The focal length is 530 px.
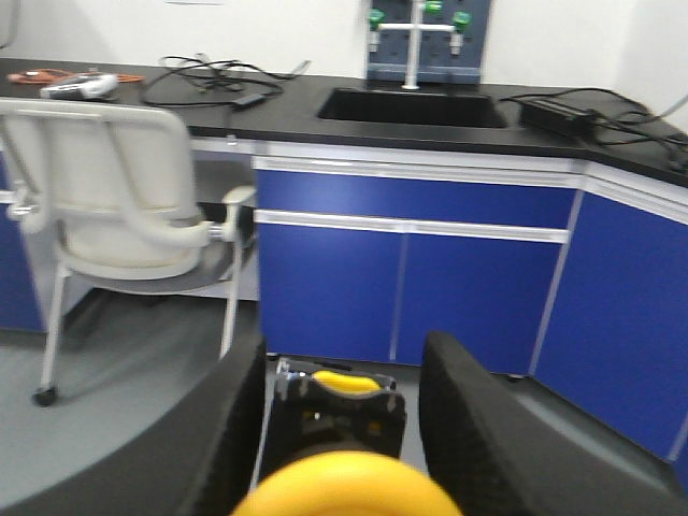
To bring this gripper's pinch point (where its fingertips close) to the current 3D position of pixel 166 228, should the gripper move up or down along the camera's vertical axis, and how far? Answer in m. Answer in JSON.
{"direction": "up", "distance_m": 0.061}

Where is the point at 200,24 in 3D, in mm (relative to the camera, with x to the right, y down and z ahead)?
(-505, -781, 1916)

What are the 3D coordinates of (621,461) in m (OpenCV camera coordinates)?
(0.724, 0.569, 1.387)

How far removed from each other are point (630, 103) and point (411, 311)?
36.36 inches

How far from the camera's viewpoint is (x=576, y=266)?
135.2 cm

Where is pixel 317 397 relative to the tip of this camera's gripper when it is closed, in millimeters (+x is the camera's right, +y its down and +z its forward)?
(-5, 0, -18)

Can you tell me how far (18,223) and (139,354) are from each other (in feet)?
1.739

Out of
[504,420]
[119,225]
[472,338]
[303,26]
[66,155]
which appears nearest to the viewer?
[504,420]

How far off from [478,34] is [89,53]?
4.638ft

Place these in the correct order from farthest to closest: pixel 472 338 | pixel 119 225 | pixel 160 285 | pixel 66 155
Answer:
pixel 472 338, pixel 160 285, pixel 119 225, pixel 66 155

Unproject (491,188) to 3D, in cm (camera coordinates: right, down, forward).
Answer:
(36.8, -13.1, 130.8)

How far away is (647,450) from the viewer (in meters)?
1.335

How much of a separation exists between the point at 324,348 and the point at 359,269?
0.300 meters

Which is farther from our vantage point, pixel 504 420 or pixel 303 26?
pixel 303 26

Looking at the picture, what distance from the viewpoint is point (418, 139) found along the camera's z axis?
126.2 cm

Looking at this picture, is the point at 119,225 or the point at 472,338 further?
the point at 472,338

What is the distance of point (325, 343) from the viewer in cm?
157.7

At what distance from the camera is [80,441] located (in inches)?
54.84

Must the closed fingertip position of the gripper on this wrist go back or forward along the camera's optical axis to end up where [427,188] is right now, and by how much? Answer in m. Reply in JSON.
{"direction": "forward", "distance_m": 1.203}

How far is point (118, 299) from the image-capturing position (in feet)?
6.568

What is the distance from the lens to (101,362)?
1674mm

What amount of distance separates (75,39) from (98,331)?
42.64 inches

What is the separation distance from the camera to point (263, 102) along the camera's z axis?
1.538m

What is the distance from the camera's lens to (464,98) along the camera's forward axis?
5.444 ft

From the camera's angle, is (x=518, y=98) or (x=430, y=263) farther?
(x=518, y=98)

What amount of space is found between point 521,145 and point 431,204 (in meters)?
0.253

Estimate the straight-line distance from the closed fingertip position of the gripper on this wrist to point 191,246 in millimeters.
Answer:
1169
